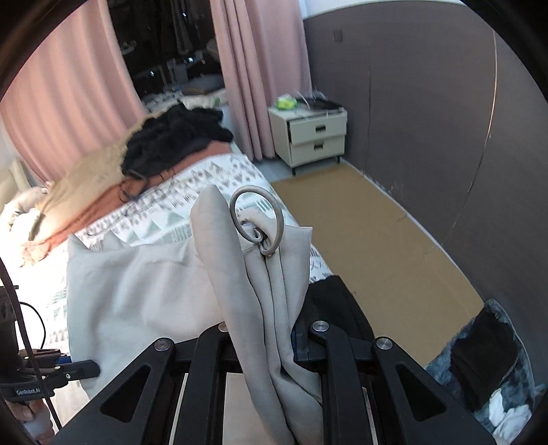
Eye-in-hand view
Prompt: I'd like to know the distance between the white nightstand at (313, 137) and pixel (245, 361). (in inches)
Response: Roughly 57.3 in.

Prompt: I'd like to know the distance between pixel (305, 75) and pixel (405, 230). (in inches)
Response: Roughly 50.3 in.

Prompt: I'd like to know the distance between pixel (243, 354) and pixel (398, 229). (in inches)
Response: Roughly 48.8 in.

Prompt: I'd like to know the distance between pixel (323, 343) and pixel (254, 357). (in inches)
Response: Roughly 1.1 in.

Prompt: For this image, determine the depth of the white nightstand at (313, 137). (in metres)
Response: Roughly 1.327 m.

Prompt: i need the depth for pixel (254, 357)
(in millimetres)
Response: Roughly 71 mm.

